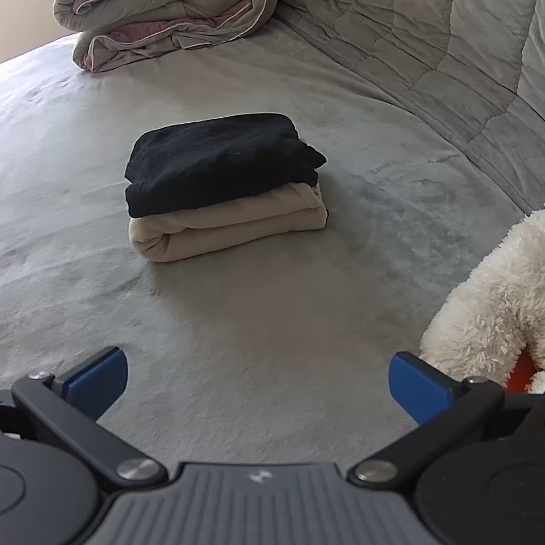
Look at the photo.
If you covered the right half of this photo with your hand, would most of the quilted grey headboard @ (528,24) still be visible?
no
To hold on to the quilted grey headboard @ (528,24) for as long as possible while panning, which way should the camera go, left or right?
right
